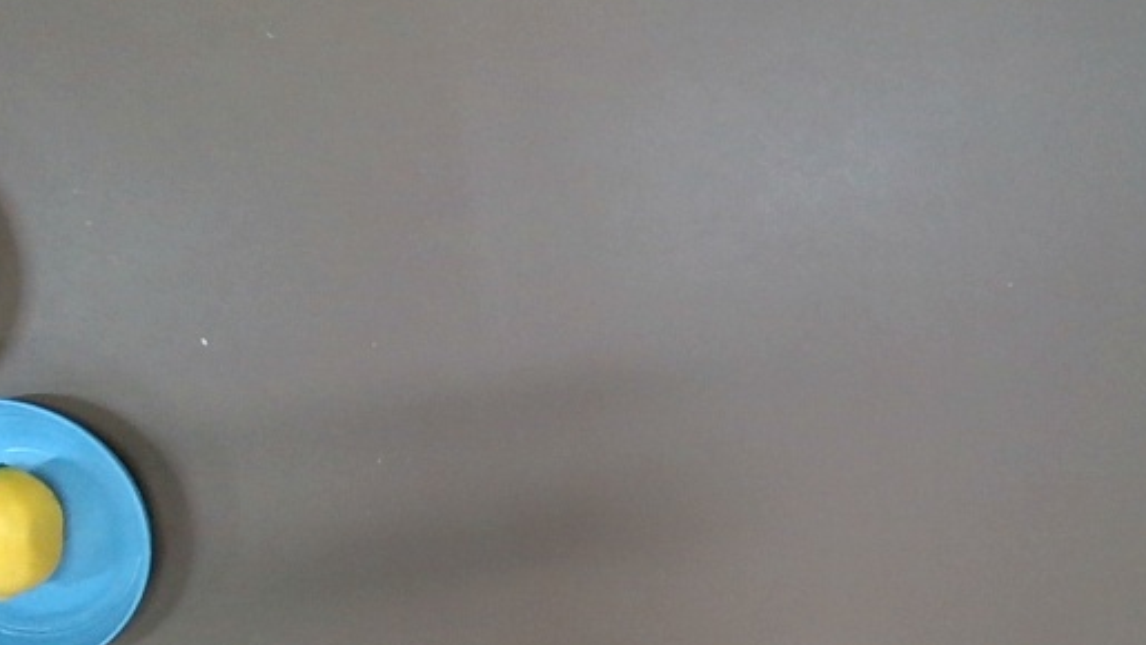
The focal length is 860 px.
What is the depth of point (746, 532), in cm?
61.7
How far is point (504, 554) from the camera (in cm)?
61.9
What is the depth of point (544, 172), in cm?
57.4
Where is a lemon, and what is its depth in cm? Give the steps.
Position in the image: (10, 534)
Endpoints: (14, 468), (14, 594)
Size in pixels = 594 - 468 = 126 px
Physical size ≈ 8.5 cm
Distance from the camera = focal length · physical size / size in pixels = 860 · 8.5 / 126 = 58.0 cm
